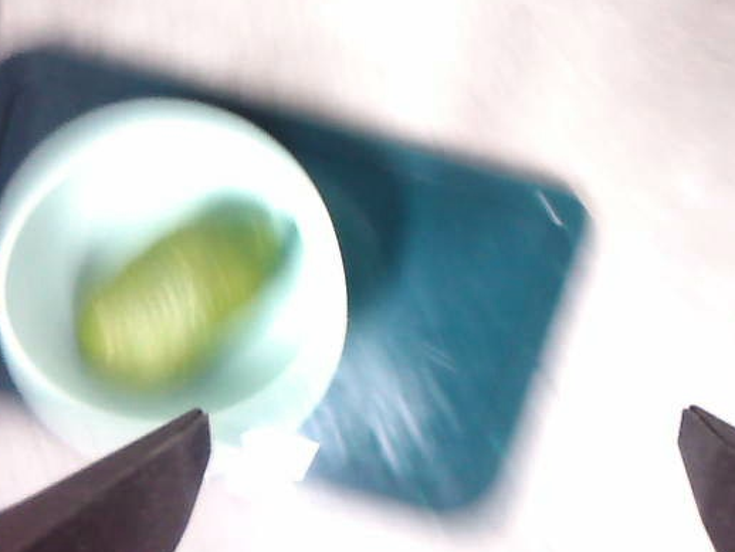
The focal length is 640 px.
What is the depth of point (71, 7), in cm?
26.9
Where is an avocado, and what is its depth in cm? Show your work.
Location: (178, 300)
Endpoints: (85, 364), (296, 230)
Apparent size = √((296 - 85)² + (364 - 230)²) = 250 px
Real size ≈ 9.0 cm
Distance = focal length × real size / apparent size = 640 × 9.0 / 250 = 23.0 cm
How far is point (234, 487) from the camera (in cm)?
28.6
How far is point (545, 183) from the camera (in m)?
0.270
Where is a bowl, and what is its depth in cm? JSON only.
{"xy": [34, 241], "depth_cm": 22.1}
